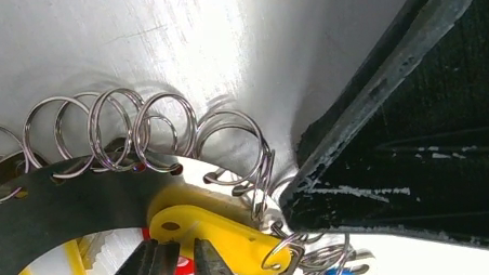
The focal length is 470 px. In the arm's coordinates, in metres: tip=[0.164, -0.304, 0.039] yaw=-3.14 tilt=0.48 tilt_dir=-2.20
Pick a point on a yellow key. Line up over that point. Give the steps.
Yellow key: pixel (182, 224)
Where the gripper would land: (179, 248)
Error right in the image ≈ 0.000 m
Error up in the image ≈ 0.011 m
Image right, in the arm's axes = (cos(yaw), sin(yaw)) = (cos(-3.14), sin(-3.14)) = (-1.000, -0.002)
Image up, in the arm's axes = (-sin(yaw), cos(yaw)) = (0.002, -1.000)
Move = error right × image right + error up × image up = 0.000 × (-1.000, -0.002) + 0.011 × (0.002, -1.000) = (0.000, -0.011) m
Goal = tip + move = (0.164, -0.304) + (0.000, -0.011) = (0.164, -0.315) m
Distance to move = √(0.000² + (-0.011)²) = 0.011 m
Lined up before moving (within 0.02 m)? 0.011 < 0.02, so yes
